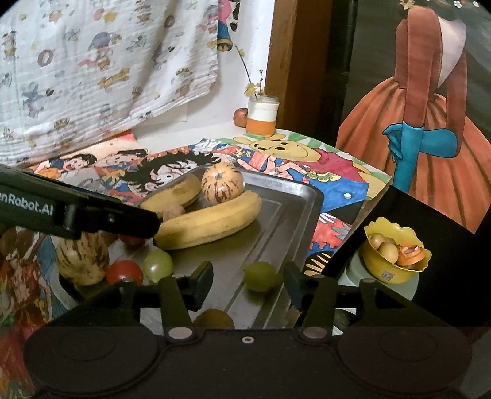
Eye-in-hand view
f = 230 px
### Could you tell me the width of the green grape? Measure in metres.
about 0.029 m

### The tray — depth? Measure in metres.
about 0.276 m

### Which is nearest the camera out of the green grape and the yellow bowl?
the green grape

